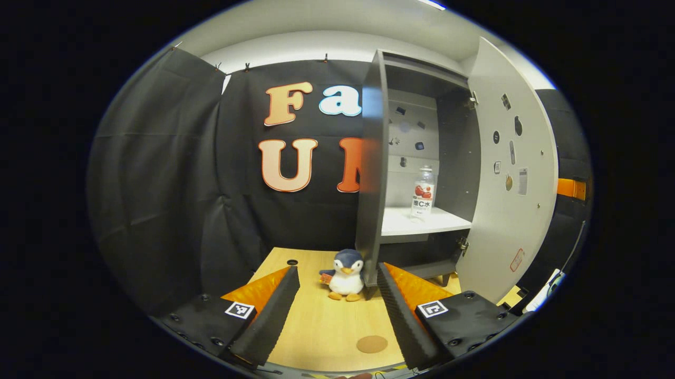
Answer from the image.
Input: How far is the point at <427, 88> from me, looking through this camera in centimeters? Leave out the unit.
Output: 52
Input: How far away does the small plush penguin at <345, 273> sit from the point where this was shot in centimeters? Leave out the unit.
Output: 47
Input: Give the 3D distance separating the small plush penguin at <345, 273> and the white shelf at <422, 221>. [centimeters] Leave out the unit.
Output: 31
Input: Depth reading at the white shelf at <422, 221> in centimeters? Leave out the unit.
Output: 47
Input: the camera and the point at <385, 278> less than 30 cm apart?
Output: Yes.
Input: How much larger is the depth of the point at <391, 261> than that of the point at <432, 292> in centimeters? Leave out the unit.
Output: 46
Input: Range to the point at <372, 124> in centimeters? Leave out the unit.
Output: 46
